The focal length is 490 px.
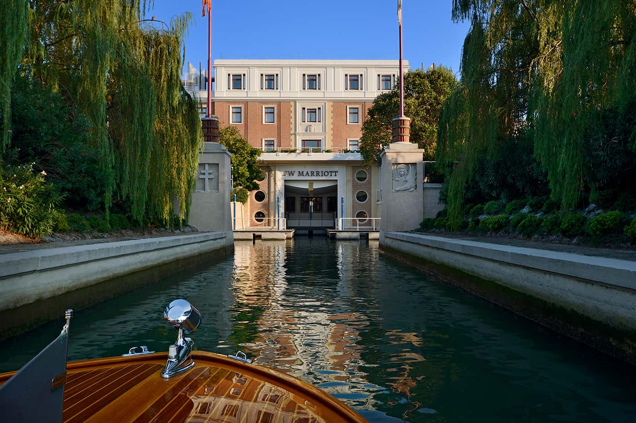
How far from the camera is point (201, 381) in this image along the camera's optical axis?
235cm

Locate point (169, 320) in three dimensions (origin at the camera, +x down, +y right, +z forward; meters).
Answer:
(0.52, -0.71, 2.34)

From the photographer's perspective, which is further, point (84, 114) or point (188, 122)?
point (188, 122)

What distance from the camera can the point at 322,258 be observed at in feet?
53.4

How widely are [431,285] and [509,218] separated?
459 centimetres

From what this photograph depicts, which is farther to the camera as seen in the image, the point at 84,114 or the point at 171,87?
the point at 171,87

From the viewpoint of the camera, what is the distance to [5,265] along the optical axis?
5217 millimetres

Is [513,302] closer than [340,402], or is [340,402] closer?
[340,402]

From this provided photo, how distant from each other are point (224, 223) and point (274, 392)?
750 inches

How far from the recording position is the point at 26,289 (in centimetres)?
572

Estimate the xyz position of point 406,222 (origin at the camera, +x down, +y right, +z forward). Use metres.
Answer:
(0.44, 3.62, 20.03)

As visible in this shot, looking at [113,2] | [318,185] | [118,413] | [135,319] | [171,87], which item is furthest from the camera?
[318,185]

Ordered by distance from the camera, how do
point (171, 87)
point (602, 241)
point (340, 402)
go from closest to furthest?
1. point (340, 402)
2. point (602, 241)
3. point (171, 87)

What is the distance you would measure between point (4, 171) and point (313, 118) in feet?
113

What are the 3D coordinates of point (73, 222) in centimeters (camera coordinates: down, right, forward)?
(26, -583, 1173)

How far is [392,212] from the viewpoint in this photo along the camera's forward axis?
790 inches

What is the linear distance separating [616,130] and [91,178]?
494 inches

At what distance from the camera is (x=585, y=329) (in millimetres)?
5112

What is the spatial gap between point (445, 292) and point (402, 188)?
11168 mm

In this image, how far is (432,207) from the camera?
796 inches

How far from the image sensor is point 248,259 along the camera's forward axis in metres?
16.3

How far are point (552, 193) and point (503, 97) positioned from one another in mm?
5459

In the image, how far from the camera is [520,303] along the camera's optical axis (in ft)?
22.1
